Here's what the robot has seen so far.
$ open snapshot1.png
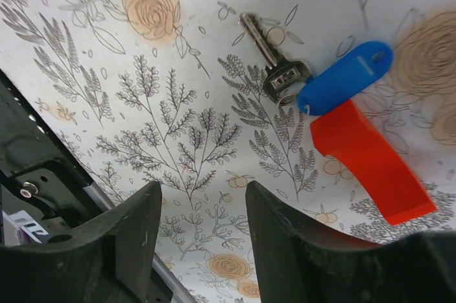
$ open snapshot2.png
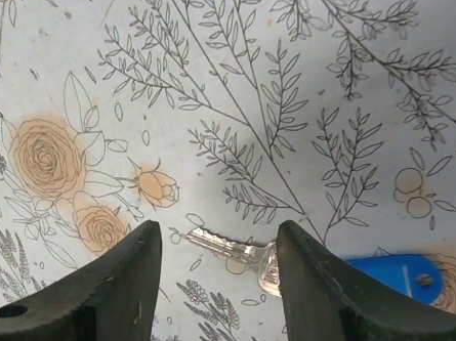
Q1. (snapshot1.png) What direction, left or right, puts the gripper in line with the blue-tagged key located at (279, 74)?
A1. right

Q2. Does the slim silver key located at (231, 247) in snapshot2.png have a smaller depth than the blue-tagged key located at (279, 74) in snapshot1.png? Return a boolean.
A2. False

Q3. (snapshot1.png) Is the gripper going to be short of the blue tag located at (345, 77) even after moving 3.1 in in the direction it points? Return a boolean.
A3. False

